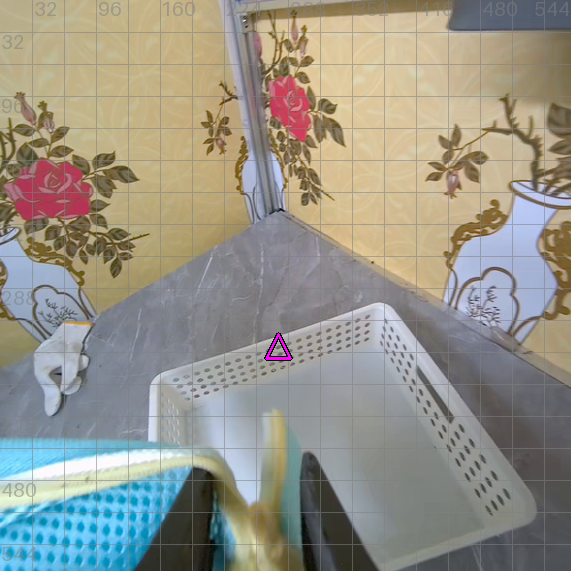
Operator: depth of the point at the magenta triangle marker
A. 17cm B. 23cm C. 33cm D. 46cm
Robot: D
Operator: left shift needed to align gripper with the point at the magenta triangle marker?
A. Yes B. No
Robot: B
